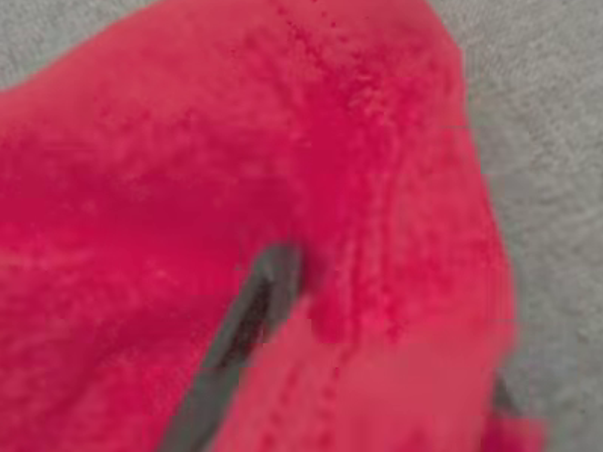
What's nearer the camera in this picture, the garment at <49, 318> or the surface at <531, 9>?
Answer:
the garment at <49, 318>
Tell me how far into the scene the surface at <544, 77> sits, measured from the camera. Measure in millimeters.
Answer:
112mm from the camera.
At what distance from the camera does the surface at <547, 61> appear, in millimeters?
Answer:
About 113mm from the camera.
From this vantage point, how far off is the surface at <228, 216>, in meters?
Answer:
Close to 0.100m.
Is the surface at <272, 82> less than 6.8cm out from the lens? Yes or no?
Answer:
no
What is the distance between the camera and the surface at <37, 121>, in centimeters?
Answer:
That's 10.2cm.
